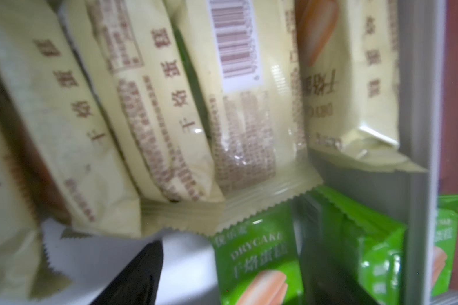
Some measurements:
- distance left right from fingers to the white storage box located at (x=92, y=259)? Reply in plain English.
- Just about 0.068m left.
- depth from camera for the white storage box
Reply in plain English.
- It's 0.093m away.
